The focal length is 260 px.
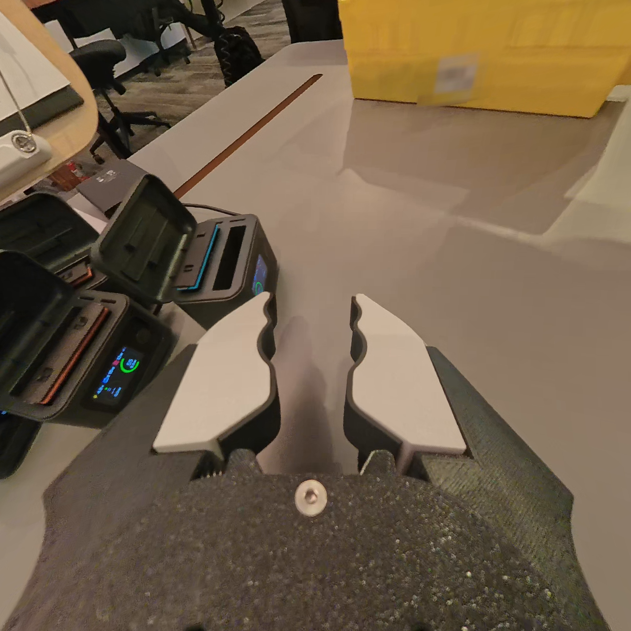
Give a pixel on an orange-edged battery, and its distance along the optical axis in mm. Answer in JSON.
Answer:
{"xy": [77, 355], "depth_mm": 142}

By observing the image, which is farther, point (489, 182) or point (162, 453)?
point (489, 182)

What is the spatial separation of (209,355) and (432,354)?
74mm

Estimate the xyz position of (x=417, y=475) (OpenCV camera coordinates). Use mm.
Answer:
(23, 37, 61)

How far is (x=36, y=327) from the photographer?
16.1cm

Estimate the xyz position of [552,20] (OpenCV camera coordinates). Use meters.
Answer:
(0.193, -0.240, 0.215)

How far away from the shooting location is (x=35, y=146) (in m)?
0.181

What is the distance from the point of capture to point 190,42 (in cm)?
369.9

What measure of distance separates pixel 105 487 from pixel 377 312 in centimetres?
9.6

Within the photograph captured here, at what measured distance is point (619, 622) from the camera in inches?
3.83

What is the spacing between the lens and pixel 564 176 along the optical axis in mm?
219

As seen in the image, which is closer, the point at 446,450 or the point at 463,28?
the point at 446,450

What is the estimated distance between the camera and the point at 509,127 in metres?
0.267

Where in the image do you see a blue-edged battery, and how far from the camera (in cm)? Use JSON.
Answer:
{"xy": [203, 261], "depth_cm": 16.3}

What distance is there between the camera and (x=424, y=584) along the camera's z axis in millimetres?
40

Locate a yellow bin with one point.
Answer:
(478, 51)

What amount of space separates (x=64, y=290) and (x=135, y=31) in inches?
182.26

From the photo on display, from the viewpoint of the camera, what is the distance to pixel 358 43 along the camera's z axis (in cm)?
30.8

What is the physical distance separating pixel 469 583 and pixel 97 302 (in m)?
0.207

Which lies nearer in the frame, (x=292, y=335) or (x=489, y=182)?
(x=292, y=335)
